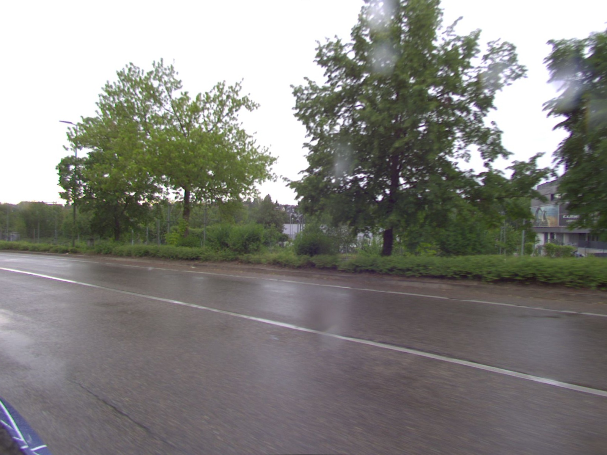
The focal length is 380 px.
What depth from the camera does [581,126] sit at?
32.3 feet

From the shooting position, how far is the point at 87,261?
1672cm

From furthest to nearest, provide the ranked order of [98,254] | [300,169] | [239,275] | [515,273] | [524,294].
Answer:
[98,254] → [300,169] → [239,275] → [515,273] → [524,294]

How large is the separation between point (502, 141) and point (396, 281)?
4.56 m

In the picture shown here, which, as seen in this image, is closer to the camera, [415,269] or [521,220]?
[415,269]

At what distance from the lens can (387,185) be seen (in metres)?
11.5

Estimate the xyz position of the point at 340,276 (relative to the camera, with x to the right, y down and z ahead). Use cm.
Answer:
(100, 129, 1019)

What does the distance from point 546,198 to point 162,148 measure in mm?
13414

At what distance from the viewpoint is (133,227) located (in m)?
22.8

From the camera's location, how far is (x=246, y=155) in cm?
2137

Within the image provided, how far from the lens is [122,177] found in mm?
16099

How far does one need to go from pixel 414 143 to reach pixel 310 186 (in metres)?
3.22

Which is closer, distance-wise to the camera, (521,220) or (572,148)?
(572,148)

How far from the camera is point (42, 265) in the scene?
15134mm

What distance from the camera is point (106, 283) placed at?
10062 mm

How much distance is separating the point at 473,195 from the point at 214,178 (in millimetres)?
11719

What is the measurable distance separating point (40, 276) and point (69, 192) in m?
12.6

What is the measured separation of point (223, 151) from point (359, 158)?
33.0 feet

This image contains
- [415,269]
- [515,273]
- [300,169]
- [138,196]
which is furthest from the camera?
[138,196]

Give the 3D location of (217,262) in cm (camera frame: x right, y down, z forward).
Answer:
(-323, 128, 1437)

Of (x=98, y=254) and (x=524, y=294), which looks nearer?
(x=524, y=294)

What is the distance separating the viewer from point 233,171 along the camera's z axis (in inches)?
737

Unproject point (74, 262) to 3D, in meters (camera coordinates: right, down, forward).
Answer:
(-9.67, 1.46, 16.11)
